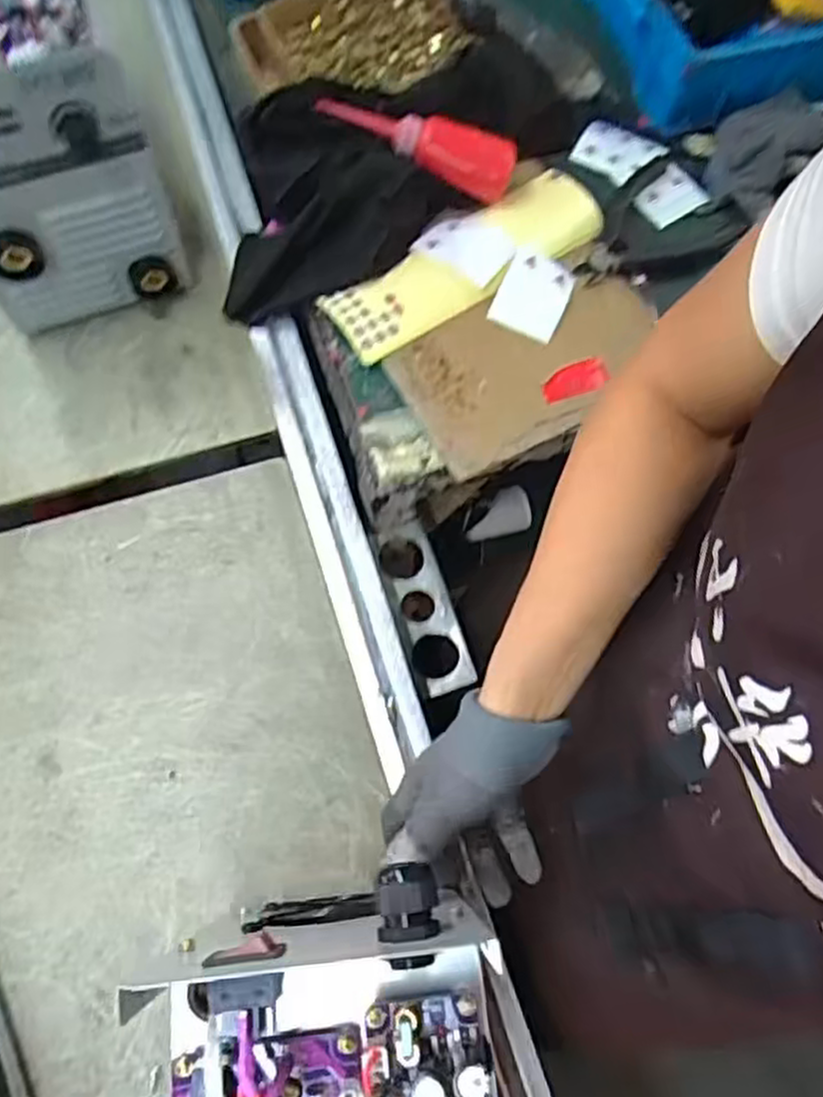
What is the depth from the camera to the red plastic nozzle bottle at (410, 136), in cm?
63.6
